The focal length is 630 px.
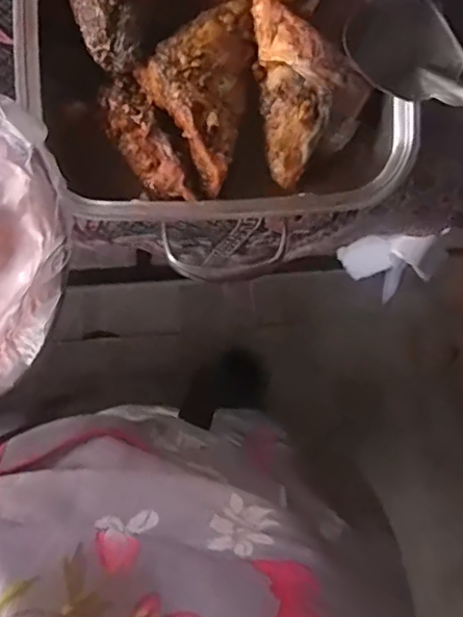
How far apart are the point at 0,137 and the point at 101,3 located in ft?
0.761

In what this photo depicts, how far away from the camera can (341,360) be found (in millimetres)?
1423

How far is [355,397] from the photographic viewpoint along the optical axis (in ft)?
4.684

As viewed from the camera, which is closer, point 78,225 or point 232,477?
point 232,477

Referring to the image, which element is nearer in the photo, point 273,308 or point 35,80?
point 35,80

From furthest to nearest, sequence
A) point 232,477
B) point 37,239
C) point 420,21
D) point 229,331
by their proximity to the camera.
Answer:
point 229,331, point 420,21, point 232,477, point 37,239

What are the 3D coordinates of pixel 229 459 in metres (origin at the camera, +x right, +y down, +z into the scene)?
(-0.002, 0.074, 0.339)

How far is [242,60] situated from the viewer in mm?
443

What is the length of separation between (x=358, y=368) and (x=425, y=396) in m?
0.145

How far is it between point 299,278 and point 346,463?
398 millimetres

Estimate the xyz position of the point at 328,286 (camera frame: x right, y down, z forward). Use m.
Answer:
(0.209, -0.053, 1.403)

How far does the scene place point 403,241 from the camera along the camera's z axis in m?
0.676

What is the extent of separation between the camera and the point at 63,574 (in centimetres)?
16.2

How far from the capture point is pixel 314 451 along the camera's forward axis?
1434mm

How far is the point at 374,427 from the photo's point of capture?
142.6 cm

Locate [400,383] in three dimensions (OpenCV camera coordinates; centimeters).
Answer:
(35.6, 15.0, 142.1)

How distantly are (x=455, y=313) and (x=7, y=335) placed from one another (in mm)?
1255

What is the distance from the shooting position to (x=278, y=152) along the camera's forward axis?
0.454 metres

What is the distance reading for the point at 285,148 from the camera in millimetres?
452

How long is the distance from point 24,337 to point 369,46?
0.888ft

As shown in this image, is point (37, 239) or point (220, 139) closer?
point (37, 239)

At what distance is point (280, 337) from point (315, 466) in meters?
0.278

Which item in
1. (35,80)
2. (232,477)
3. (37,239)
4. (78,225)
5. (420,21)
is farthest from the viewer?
(78,225)
